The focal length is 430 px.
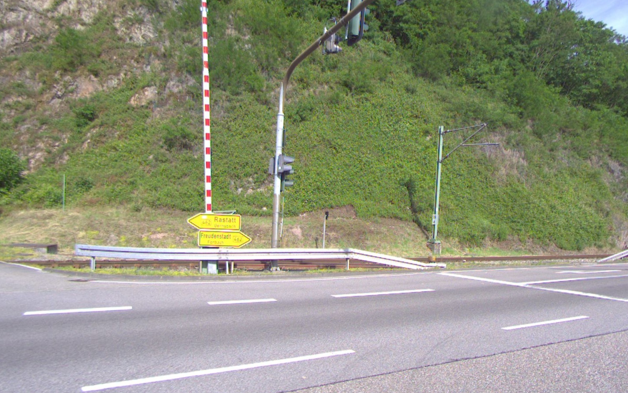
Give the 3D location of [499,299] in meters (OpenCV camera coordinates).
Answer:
(4.04, 2.15, 9.17)

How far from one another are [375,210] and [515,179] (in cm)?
1691

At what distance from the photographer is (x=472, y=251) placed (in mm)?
27866

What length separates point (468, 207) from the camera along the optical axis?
32.9 metres

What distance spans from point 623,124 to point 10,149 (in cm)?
6117

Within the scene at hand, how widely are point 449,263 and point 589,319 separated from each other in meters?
10.7

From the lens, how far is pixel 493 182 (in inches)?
1443

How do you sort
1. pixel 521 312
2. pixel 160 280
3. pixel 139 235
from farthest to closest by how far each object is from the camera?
pixel 139 235
pixel 160 280
pixel 521 312

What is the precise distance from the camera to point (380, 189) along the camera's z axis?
101 ft

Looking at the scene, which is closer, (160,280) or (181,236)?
(160,280)

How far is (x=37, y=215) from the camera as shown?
2102cm

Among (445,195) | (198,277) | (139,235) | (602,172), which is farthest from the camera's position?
(602,172)

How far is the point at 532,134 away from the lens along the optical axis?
43.5 meters

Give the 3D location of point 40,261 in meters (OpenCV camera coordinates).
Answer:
(-8.45, 1.94, 13.33)

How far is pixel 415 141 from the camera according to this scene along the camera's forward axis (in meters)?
36.0

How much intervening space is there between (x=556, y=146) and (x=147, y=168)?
131 ft

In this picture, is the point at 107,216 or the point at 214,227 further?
the point at 107,216

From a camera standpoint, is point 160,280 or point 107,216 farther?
point 107,216

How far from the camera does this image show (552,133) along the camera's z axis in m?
43.1

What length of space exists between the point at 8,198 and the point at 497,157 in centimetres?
3680

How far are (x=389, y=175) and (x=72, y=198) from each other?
68.5ft

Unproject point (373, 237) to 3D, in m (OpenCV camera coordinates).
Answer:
(3.59, 2.38, 25.81)

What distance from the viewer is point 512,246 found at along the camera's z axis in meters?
30.4
